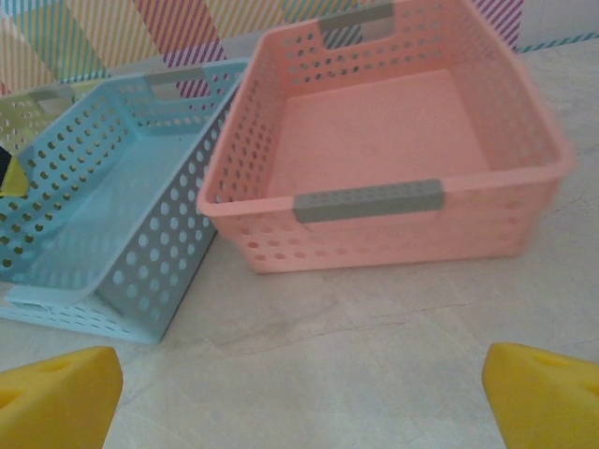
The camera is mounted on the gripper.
The distance from the camera to the pink basket at (374, 201) is 0.192 m.
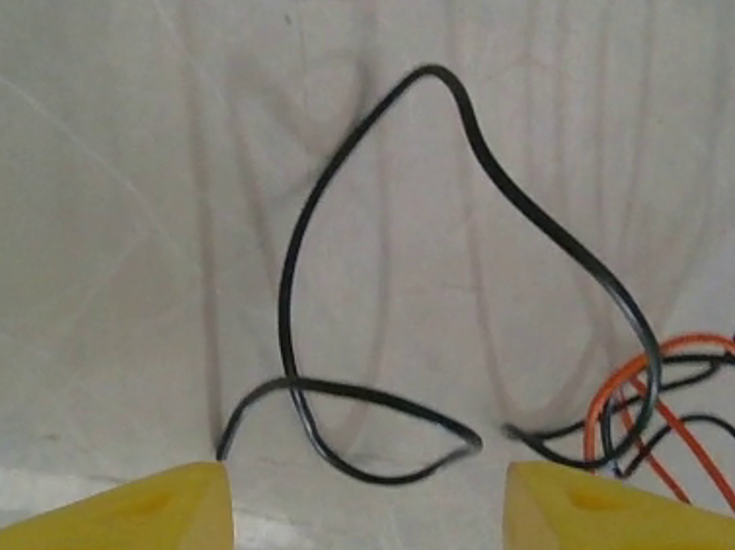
The distance from the camera to the spot at pixel (422, 110) is 0.123 m.
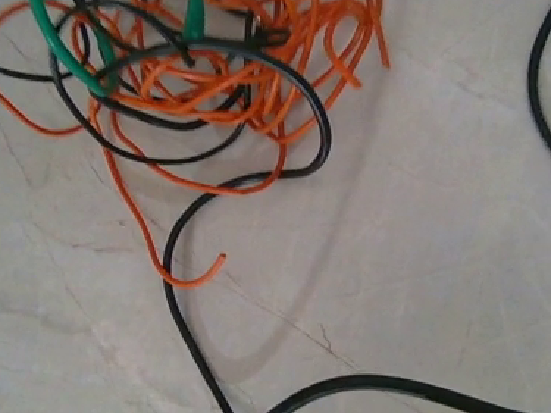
The distance from the camera to the knot at (199, 37) is 0.144 m.
